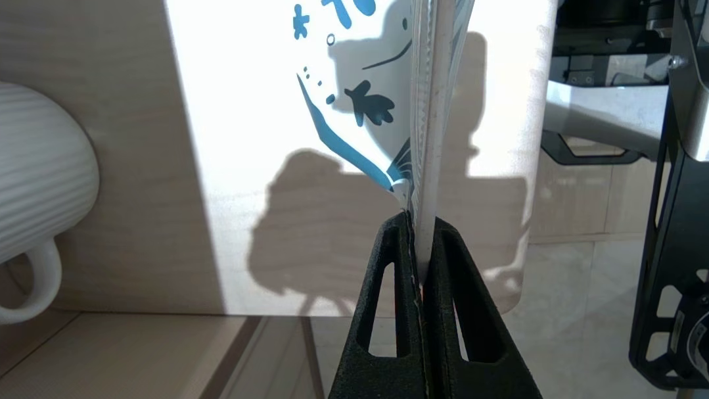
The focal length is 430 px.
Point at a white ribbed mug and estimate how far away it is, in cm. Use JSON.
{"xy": [27, 158], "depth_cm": 21.3}
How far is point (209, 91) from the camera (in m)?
0.240
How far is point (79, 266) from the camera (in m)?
0.291
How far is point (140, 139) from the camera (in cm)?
25.4
